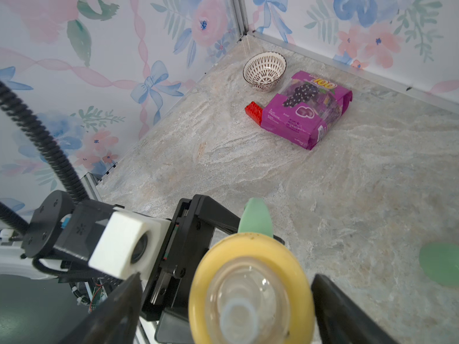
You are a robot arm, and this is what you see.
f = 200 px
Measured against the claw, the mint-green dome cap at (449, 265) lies right.
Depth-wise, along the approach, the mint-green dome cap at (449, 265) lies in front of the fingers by 14.4 centimeters.
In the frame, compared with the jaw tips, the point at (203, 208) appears higher.
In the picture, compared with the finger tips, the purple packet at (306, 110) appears higher.
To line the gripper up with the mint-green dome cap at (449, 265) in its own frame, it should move 32.4 centimeters right and 15.6 centimeters down.
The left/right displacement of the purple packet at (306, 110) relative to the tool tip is 15.5 centimeters right.
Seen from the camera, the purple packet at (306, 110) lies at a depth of 41.8 centimeters.
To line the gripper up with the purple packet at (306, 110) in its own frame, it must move 1.6 centimeters up.
